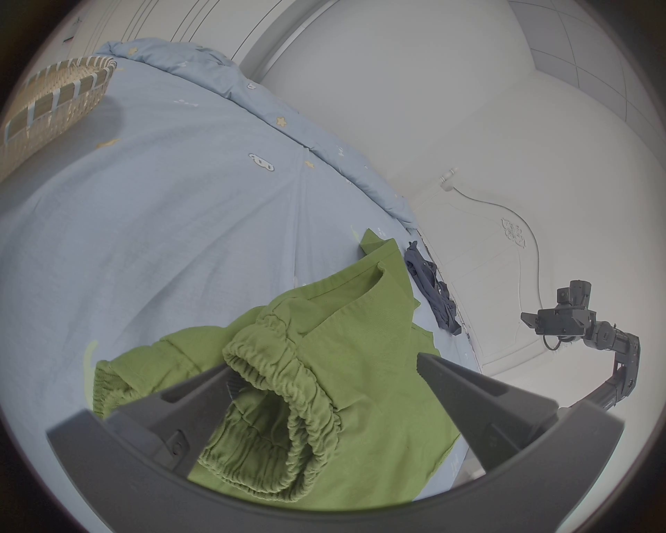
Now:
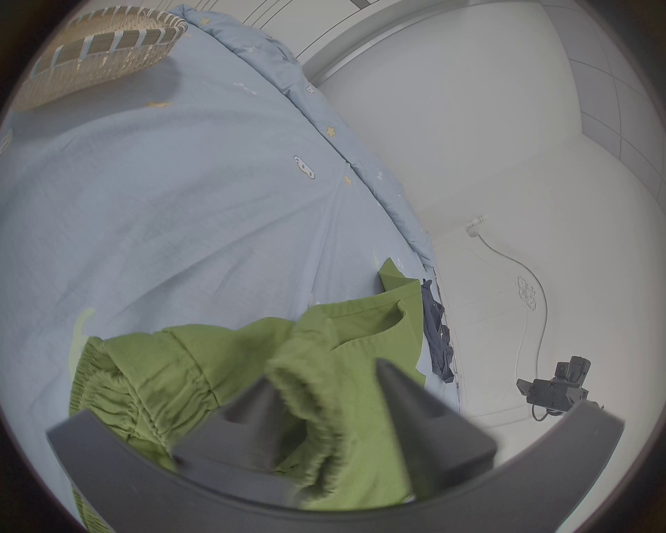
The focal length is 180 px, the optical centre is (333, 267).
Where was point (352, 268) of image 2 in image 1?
[332, 245]
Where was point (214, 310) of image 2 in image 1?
[205, 312]
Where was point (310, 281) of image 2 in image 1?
[291, 266]
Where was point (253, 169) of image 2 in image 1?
[211, 176]
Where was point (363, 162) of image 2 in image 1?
[320, 143]
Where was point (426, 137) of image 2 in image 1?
[380, 105]
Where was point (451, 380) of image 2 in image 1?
[459, 331]
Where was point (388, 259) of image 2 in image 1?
[368, 230]
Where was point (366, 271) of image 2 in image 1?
[347, 245]
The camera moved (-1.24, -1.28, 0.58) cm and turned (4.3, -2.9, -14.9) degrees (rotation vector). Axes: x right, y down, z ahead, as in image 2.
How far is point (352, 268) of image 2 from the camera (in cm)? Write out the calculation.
In image 1: (332, 245)
Lens distortion: small
With the camera's turn undone = (332, 245) rotated by (-4.3, 2.9, 14.9) degrees = (345, 260)
Shift in y = 260 − 268 = -8 px, too small to triangulate
Depth by eye ≈ 29.5 cm
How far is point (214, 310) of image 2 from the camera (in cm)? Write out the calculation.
In image 1: (205, 312)
Lens distortion: too large to triangulate
Depth by eye ≈ 11.1 cm
